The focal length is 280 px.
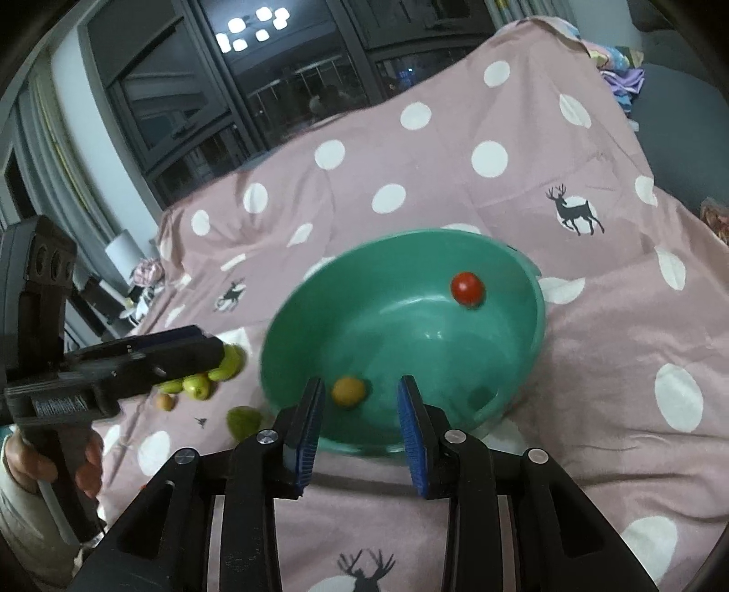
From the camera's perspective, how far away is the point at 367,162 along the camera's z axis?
518 mm

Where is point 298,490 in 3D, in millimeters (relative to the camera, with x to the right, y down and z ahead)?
(-18, 50, 66)

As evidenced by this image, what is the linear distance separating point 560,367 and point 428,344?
0.123 metres

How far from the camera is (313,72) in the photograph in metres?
0.880

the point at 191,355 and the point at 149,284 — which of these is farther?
the point at 149,284

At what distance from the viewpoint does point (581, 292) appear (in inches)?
8.28

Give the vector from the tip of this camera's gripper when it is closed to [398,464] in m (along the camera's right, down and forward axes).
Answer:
(0.025, 0.073, 0.050)

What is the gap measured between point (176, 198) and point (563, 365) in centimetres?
171.4

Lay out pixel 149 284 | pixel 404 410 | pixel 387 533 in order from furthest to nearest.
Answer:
pixel 149 284
pixel 387 533
pixel 404 410

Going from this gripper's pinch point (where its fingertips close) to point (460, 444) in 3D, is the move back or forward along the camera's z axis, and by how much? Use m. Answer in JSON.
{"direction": "back", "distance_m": 0.055}

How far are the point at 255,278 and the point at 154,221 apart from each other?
1.187 metres

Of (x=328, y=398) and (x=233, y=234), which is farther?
(x=233, y=234)

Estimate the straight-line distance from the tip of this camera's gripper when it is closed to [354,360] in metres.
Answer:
0.142

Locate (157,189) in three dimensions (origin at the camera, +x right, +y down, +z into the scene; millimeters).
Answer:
(-1129, -673, 1143)

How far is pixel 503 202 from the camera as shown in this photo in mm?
388

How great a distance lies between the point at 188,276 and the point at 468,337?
726 mm

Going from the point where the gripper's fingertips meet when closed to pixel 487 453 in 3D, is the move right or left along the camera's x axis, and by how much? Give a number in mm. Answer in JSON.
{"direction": "right", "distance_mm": 35}

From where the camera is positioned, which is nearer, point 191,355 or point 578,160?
point 191,355

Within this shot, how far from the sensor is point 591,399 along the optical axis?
155mm

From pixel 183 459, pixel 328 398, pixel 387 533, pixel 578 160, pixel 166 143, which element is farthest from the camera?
pixel 166 143

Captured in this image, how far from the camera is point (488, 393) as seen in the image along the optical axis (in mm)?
193

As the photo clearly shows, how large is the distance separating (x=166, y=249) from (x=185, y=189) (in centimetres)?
82.2

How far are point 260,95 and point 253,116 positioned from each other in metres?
0.106

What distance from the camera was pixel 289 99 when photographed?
3.171 feet

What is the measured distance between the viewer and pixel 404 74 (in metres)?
0.882

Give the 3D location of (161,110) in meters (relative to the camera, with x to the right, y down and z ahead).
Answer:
(-1.006, -1.004, 0.856)

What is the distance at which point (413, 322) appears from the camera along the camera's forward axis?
0.905ft
